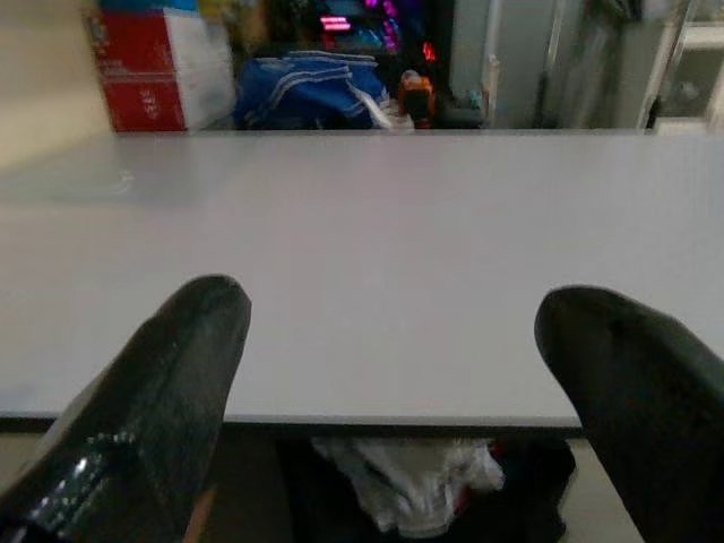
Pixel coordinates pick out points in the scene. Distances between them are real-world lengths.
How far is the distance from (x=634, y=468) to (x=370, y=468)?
693 millimetres

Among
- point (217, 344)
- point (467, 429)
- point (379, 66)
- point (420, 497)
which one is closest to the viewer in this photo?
point (217, 344)

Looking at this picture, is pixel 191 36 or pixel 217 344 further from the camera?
pixel 191 36

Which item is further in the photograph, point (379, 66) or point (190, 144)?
point (379, 66)

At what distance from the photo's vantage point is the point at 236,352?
0.097 metres

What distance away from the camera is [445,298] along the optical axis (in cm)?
32.9

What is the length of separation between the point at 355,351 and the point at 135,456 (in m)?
0.227

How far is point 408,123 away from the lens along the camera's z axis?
2.911ft

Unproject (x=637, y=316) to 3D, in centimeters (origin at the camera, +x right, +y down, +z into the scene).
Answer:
(4.6, 0.8, 7.7)

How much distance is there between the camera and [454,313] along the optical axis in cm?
31.2

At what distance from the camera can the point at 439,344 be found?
284mm

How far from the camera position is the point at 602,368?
0.081m

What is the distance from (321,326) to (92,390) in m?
0.240

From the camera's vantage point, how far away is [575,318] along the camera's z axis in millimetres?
89

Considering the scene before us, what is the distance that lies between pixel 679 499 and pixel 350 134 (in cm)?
81.7

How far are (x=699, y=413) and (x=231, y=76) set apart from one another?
1.183 m

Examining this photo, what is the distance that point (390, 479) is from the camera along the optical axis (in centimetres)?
67.1

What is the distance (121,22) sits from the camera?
801 millimetres

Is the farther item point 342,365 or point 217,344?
point 342,365

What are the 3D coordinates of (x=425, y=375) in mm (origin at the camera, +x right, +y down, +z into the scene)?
(37, 61, 261)

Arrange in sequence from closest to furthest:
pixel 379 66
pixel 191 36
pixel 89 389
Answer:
pixel 89 389, pixel 191 36, pixel 379 66

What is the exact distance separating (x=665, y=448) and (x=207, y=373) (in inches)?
2.81

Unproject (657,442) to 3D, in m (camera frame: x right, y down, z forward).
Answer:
(0.044, 0.026, 0.068)
